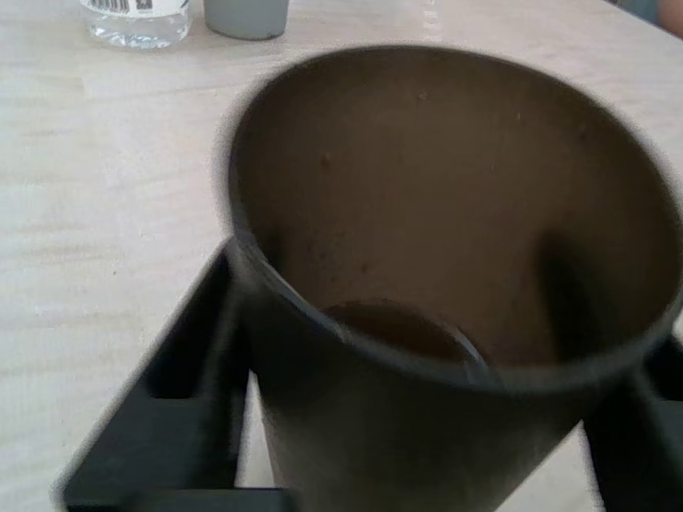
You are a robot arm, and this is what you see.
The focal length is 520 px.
Q: Estimate the true distance between the spot at pixel (x=255, y=63) and the spot at pixel (x=298, y=5). I need it in m. Tell me briefly.
A: Close to 0.126 m.
Q: Estimate the true distance between the spot at pixel (x=602, y=167) and the spot at pixel (x=581, y=199). I need it in m. Tell me briefly.
A: Close to 0.008 m.
Q: Estimate the true distance between the spot at pixel (x=411, y=171) and the spot at pixel (x=75, y=373). I need it in m. Tell me briefly.
A: Close to 0.124 m.
Q: Which object lies further away from the lens, the spot at pixel (x=75, y=373) or the spot at pixel (x=255, y=63)? Tell me briefly.
A: The spot at pixel (x=255, y=63).
Q: Depth check: is the spot at pixel (x=581, y=199) in front of the spot at pixel (x=438, y=202) from the camera's point of view? Write 1 for yes and 0 for no.
A: 1
Q: Give me the depth of the spot at pixel (x=411, y=171). I need it in m. Tell me briefly.
A: The camera is 0.132 m from the spot at pixel (x=411, y=171).
